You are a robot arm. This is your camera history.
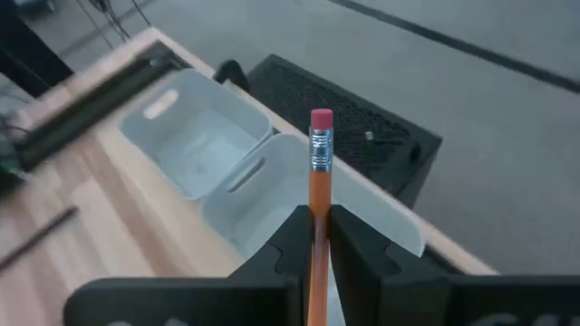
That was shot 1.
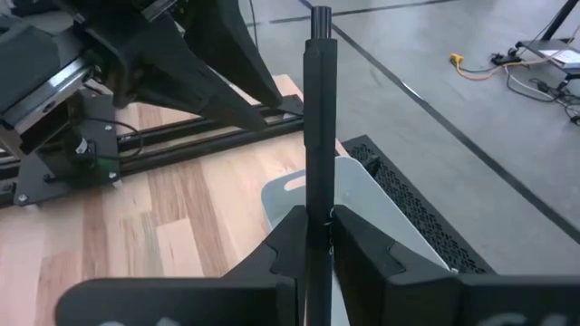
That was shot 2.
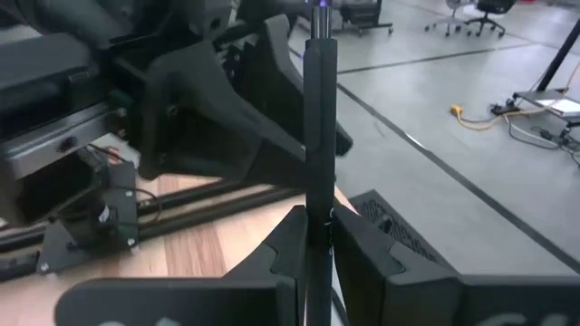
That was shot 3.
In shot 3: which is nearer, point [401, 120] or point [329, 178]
point [329, 178]
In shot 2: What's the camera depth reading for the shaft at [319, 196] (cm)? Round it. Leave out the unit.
10
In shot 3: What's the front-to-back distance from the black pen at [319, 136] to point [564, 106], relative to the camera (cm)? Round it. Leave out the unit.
246
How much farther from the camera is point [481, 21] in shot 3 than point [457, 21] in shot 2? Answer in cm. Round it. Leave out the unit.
161
